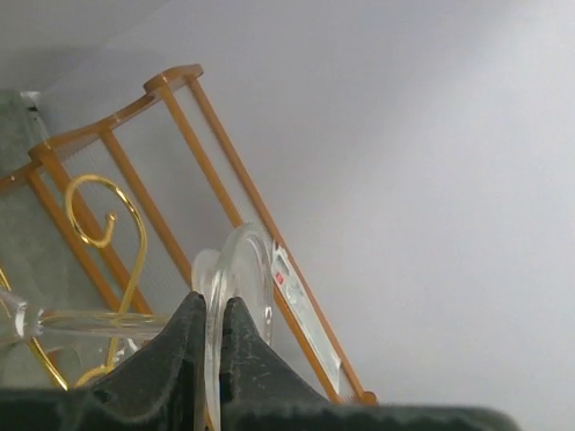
<question>How far from the camera would you say the spot at [314, 161] is, in cm?</question>
<answer>72.3</answer>
<question>Tell me the distance from the camera to the spot at [399, 119]. Report lengths in cm.</question>
<answer>68.7</answer>
<question>From where this photo was taken, how far away is the spot at [372, 49], in cm?</question>
<answer>67.3</answer>
<question>At what distance from the camera does the spot at [292, 224] appear, in cm?</question>
<answer>75.2</answer>
